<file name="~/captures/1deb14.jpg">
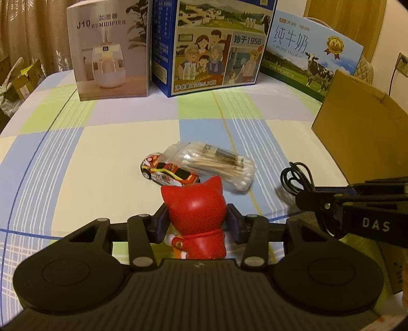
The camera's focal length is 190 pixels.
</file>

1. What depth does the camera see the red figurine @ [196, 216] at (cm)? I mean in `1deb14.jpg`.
about 12.4 centimetres
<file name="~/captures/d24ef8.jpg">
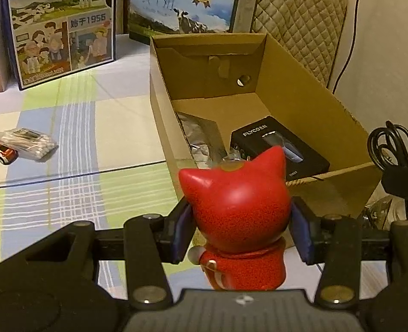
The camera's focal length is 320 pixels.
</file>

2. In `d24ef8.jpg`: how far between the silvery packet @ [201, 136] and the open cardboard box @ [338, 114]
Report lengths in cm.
about 18.5 centimetres
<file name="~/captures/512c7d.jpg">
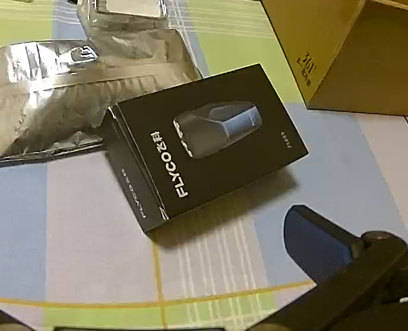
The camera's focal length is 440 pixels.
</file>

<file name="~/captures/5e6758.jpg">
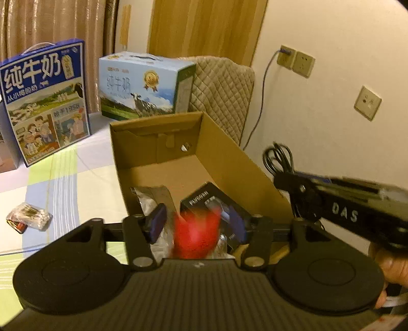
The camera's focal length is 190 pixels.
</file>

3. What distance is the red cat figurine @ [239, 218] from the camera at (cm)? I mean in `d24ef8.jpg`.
about 12.6 centimetres
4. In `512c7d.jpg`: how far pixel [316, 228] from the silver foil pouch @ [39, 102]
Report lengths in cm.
about 22.8 centimetres
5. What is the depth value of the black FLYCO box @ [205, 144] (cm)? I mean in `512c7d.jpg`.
about 28.4 centimetres
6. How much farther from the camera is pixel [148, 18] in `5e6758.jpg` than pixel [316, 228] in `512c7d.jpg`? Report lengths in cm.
37.6 centimetres
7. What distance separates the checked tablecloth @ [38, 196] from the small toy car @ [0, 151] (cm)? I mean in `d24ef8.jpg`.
about 10.3 centimetres
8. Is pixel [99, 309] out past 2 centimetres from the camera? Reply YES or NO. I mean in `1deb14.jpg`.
YES
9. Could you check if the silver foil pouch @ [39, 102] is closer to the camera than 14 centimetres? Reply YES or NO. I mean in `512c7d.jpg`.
NO
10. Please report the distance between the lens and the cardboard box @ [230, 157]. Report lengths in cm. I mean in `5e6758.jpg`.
about 37.3 centimetres
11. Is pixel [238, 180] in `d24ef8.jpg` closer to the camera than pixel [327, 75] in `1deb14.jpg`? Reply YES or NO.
YES
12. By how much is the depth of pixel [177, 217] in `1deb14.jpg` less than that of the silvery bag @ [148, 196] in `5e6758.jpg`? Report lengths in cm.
19.3 centimetres
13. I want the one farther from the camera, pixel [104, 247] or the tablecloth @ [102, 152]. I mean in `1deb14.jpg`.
the tablecloth @ [102, 152]
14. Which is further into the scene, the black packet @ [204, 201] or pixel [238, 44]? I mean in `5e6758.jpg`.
pixel [238, 44]
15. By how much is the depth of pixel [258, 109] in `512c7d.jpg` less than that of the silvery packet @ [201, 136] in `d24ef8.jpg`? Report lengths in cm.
11.6 centimetres
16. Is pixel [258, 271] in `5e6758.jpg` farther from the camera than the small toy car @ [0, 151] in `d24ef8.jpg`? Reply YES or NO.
NO
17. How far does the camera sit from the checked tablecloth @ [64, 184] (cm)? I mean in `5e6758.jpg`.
about 35.7 centimetres
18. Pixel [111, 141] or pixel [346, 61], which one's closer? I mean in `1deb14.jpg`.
pixel [111, 141]
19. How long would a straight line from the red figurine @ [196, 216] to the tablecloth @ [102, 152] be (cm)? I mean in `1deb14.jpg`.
about 16.1 centimetres
